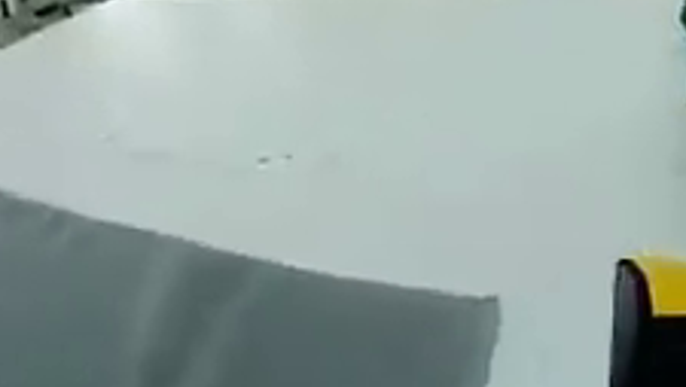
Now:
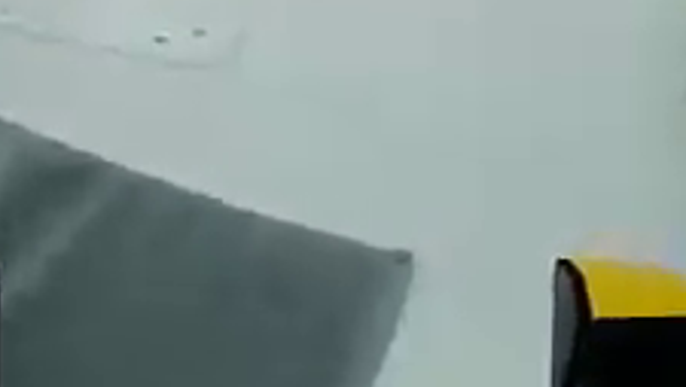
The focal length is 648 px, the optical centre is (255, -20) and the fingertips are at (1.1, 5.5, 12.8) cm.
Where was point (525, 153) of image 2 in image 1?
[566, 226]
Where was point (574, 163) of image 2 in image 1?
[601, 228]
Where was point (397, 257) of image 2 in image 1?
[486, 302]
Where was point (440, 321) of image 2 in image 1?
[523, 356]
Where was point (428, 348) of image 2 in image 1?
[516, 382]
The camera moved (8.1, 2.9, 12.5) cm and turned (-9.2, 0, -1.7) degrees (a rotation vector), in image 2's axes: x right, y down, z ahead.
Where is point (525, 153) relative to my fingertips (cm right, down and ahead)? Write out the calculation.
In image 1: (566, 226)
Lens distortion: too large to triangulate
Depth ≈ 32.6 cm
Right of the camera ≈ 14.9 cm
Down from the camera ≈ 9.6 cm
From the fingertips = (right, down, depth) − fingertips = (14.9, 9.6, 32.6) − (1.1, 5.5, 12.8) = (13.8, 4.1, 19.8) cm
Between the fingers? no
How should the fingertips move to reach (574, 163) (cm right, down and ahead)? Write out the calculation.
In image 1: (601, 228)
Lens distortion: too large to triangulate
Depth ≈ 31.0 cm
Right of the camera ≈ 17.3 cm
Down from the camera ≈ 9.9 cm
From the fingertips = (right, down, depth) − fingertips = (17.3, 9.9, 31.0) − (1.1, 5.5, 12.8) = (16.2, 4.4, 18.2) cm
Between the fingers? no
